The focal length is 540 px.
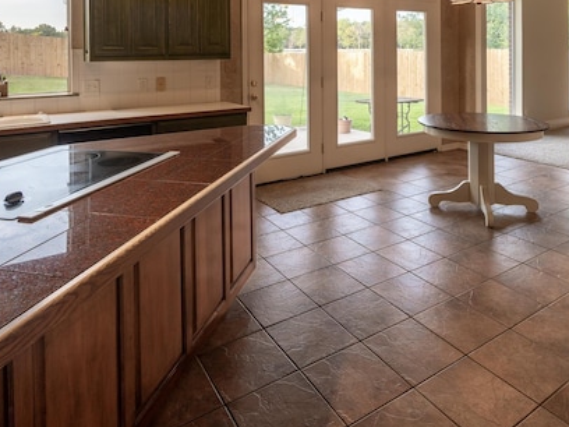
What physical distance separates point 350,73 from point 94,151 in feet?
14.2

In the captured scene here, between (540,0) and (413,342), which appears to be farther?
(540,0)

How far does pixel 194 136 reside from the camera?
289 cm

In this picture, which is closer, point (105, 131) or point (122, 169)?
point (122, 169)

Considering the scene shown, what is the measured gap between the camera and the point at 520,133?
382 cm

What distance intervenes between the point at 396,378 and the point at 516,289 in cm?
117

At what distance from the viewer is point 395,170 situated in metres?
6.23

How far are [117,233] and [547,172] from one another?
5.71 m

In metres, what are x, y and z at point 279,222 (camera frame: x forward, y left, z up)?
(4.39, 0.03, -0.07)

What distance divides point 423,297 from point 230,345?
3.54ft

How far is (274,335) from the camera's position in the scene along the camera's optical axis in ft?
8.32

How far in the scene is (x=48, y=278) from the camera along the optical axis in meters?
1.02

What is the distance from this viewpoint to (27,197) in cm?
160

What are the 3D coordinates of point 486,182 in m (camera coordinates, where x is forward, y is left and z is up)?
(4.29, -1.63, 0.25)

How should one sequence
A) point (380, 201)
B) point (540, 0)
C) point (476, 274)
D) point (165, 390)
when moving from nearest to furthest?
point (165, 390) < point (476, 274) < point (380, 201) < point (540, 0)

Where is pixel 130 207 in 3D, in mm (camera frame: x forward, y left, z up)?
(1507, 419, 18)

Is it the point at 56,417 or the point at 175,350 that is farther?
the point at 175,350

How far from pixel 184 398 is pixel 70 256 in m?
1.13

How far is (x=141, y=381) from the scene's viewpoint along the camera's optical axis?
176cm

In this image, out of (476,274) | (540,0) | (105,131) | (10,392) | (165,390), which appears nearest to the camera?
(10,392)

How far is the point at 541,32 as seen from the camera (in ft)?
29.5

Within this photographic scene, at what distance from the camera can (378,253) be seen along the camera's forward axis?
360 cm

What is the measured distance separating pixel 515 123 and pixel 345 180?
79.7 inches
